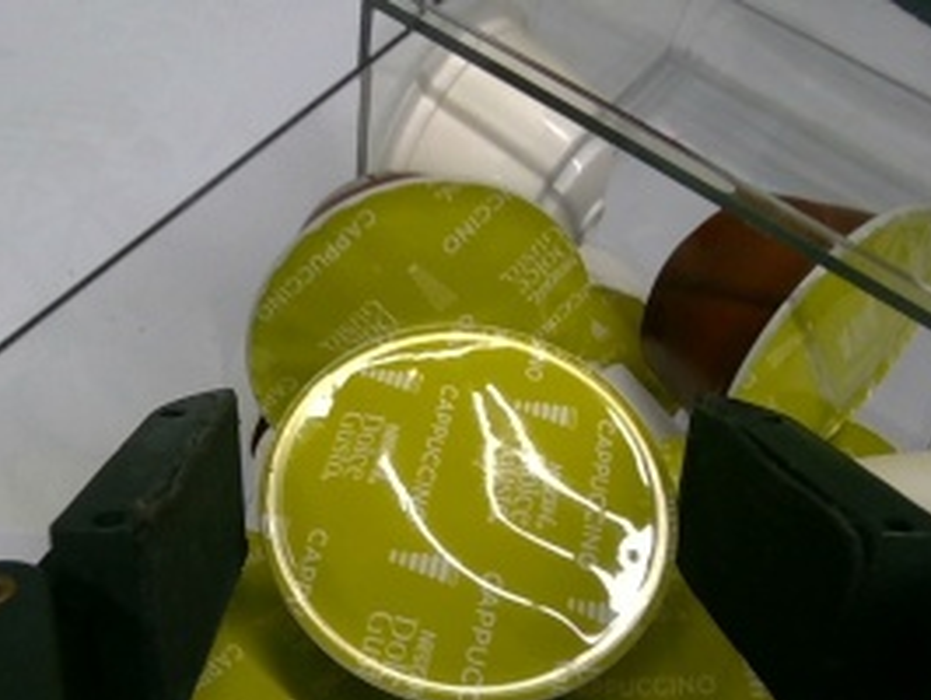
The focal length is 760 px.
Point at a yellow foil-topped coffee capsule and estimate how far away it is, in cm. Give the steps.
Pixel: (467, 509)
Endpoints: (264, 519), (670, 519)
Size in the image = 670 - 264 = 406 px
Physical size ≈ 4.6 cm
Depth = focal length × physical size / size in the image = 760 × 4.6 / 406 = 8.6 cm
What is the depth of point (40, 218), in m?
0.23
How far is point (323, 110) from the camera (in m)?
0.12
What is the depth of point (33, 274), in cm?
22.2
